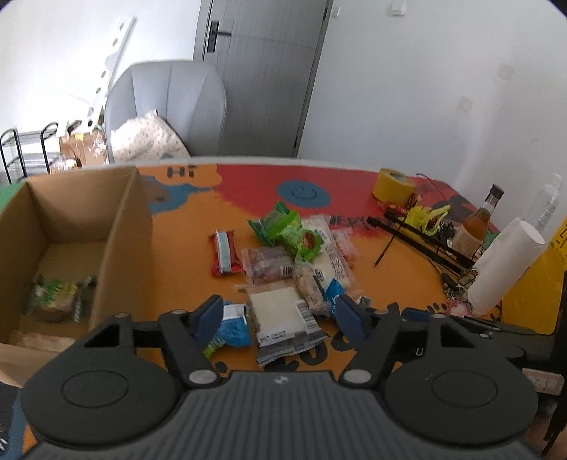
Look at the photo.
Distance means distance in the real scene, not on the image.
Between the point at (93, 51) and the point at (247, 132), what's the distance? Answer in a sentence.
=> The distance of the point at (93, 51) from the point at (247, 132) is about 1373 millimeters.
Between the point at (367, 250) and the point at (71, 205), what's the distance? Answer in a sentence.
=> The distance of the point at (367, 250) from the point at (71, 205) is about 392 millimeters.
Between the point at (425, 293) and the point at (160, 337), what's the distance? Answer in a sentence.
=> The distance of the point at (425, 293) from the point at (160, 337) is about 338 millimeters.
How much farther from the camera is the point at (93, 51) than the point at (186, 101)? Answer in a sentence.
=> Along the viewing axis, the point at (93, 51) lies beyond the point at (186, 101) by 218 millimeters.
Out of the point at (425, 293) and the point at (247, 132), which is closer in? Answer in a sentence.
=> Depth-wise, of the point at (425, 293) and the point at (247, 132), the nearer is the point at (425, 293).
